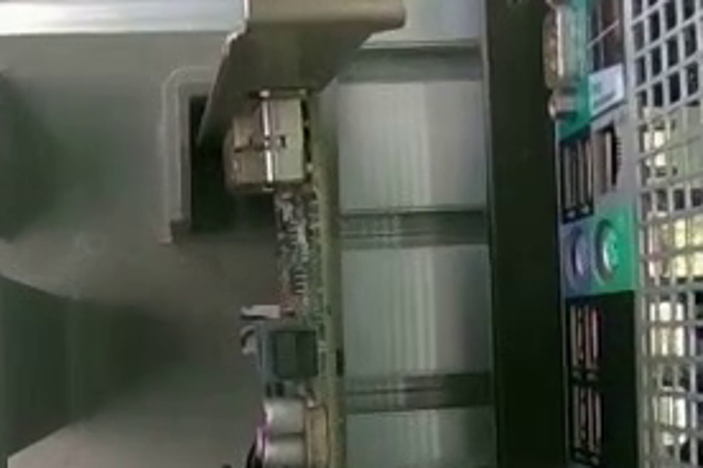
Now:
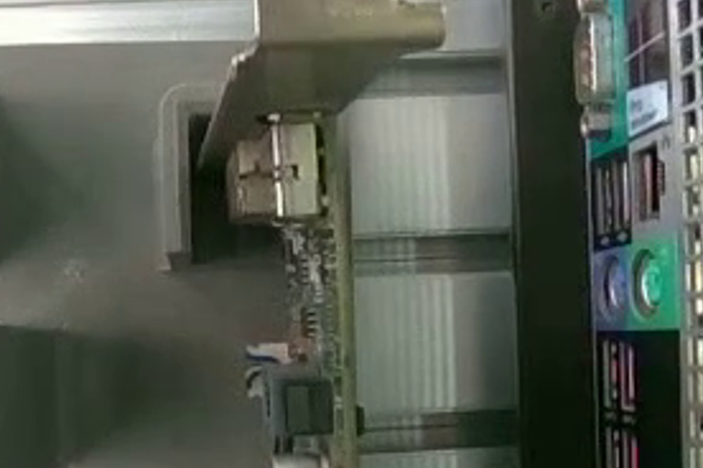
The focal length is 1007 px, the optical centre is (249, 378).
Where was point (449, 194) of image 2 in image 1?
[430, 173]
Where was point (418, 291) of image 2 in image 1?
[402, 264]
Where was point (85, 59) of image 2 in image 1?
[93, 47]
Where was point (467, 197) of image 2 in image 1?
[446, 175]
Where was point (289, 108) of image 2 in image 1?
[277, 85]
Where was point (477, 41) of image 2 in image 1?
[454, 31]
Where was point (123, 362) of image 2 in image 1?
[128, 327]
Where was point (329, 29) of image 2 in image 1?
[308, 10]
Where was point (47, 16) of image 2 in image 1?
[58, 8]
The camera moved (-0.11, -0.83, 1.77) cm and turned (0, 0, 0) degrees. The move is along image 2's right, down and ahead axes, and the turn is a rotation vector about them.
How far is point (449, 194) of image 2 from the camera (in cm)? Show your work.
In image 1: (430, 173)
Lens distortion: small
With the camera's turn undone = (430, 173) rotated by (0, 0, 0) degrees = (430, 173)
Disparity in y = 173 - 194 = -21 px
Pixels from centre = 173 - 378 = -205 px
Depth = (focal length * move down - pixels from centre * move ahead) / disparity = (1007 * (-0.83) - (-205) * 1.77) / (-21) = (-835.81 - (-362.85)) / (-21) = -472.96 / (-21) = 22.5 cm
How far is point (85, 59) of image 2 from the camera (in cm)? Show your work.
In image 1: (93, 47)
Lens distortion: small
With the camera's turn undone = (93, 47) rotated by (0, 0, 0) degrees = (93, 47)
Disparity in y = 47 - 59 = -12 px
Pixels from centre = 47 - 378 = -331 px
Depth = (focal length * move down - pixels from centre * move ahead) / disparity = (1007 * (-0.83) - (-331) * 1.77) / (-12) = (-835.81 - (-585.87)) / (-12) = -249.94 / (-12) = 20.8 cm
